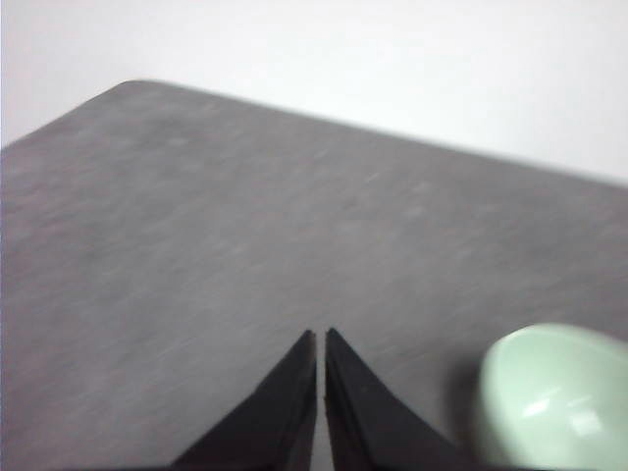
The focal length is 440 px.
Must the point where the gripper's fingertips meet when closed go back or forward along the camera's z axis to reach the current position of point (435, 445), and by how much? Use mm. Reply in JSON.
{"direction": "back", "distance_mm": 53}

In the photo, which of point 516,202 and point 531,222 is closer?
point 531,222

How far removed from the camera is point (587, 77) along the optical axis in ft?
2.256

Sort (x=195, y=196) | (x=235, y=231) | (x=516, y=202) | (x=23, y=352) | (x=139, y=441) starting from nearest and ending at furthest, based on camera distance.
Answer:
(x=139, y=441)
(x=23, y=352)
(x=235, y=231)
(x=195, y=196)
(x=516, y=202)

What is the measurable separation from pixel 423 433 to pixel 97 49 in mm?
746

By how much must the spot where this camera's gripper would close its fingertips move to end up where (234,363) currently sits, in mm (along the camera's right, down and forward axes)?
(-54, 47, 146)

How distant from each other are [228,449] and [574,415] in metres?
0.290

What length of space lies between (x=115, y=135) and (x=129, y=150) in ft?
0.134

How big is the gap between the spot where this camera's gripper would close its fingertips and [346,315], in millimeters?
208

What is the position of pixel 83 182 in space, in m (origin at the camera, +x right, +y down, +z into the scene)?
(-0.215, -0.049, 0.406)

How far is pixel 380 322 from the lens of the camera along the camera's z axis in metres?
0.331

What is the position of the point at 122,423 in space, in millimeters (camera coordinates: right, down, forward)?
(-99, 93, 223)

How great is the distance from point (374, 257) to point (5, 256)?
282 mm

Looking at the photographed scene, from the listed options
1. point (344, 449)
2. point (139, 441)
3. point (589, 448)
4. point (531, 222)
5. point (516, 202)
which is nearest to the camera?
point (344, 449)

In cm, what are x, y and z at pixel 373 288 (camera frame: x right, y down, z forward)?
(4.2, 4.3, 36.3)

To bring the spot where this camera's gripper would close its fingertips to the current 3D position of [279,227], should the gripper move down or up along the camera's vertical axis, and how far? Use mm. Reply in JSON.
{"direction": "up", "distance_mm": 38}

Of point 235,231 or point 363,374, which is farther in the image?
point 235,231

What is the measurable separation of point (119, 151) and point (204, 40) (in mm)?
274

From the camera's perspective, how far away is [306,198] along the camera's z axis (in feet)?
1.553

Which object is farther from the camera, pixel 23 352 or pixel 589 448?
pixel 589 448

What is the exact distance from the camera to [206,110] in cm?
63.7

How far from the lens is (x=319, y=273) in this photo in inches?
14.40

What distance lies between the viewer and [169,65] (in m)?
0.671

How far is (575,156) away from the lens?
0.755 metres

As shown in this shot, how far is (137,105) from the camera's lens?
0.597m

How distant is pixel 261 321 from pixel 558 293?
0.289 metres

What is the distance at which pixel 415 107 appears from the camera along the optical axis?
2.324 feet
